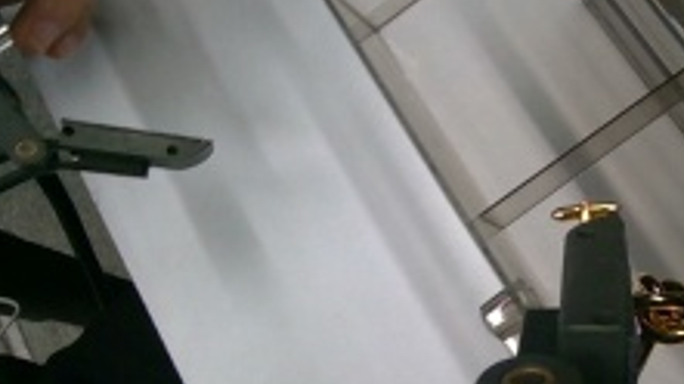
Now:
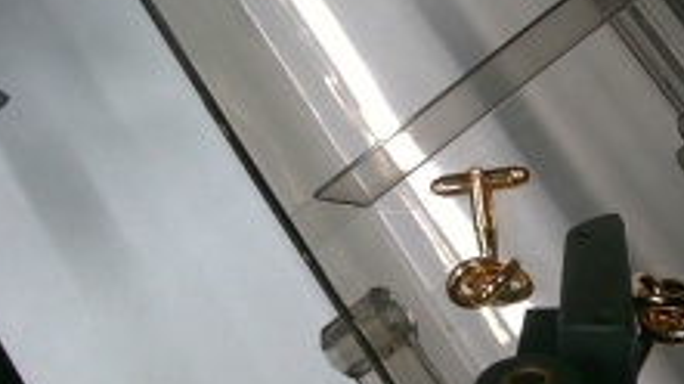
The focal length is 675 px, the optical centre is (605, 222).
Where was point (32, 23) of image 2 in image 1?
[211, 98]
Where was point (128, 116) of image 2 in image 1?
[281, 170]
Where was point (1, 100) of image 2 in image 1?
[209, 153]
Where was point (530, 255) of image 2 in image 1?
hidden
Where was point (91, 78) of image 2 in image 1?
[253, 140]
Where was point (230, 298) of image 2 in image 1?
[354, 315]
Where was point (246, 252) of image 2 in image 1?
[369, 278]
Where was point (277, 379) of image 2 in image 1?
[388, 380]
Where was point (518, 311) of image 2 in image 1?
hidden
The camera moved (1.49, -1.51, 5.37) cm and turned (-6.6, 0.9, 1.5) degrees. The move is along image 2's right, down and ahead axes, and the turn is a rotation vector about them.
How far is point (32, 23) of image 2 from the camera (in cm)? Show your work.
In image 1: (211, 98)
Lens distortion: small
With the camera's turn undone = (211, 98) rotated by (6.6, -0.9, -1.5) degrees = (181, 25)
Disparity in x = 181 − 32 = 149 px
Pixels from centre = 181 − 605 = -424 px
Depth = (focal length × move right − pixels from centre × move ahead) ÷ disparity = (675 × 1.49 − (-424) × 5.37) ÷ 149 = (1005.75 − (-2276.88)) ÷ 149 = 3282.63 ÷ 149 = 22.0 cm
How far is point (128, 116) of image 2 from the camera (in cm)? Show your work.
In image 1: (281, 170)
Lens distortion: small
With the camera's turn undone = (281, 170) rotated by (6.6, -0.9, -1.5) degrees = (261, 99)
Disparity in x = 261 − 128 = 133 px
Pixels from centre = 261 − 605 = -344 px
Depth = (focal length × move right − pixels from centre × move ahead) ÷ disparity = (675 × 1.49 − (-344) × 5.37) ÷ 133 = (1005.75 − (-1847.28)) ÷ 133 = 2853.03 ÷ 133 = 21.5 cm
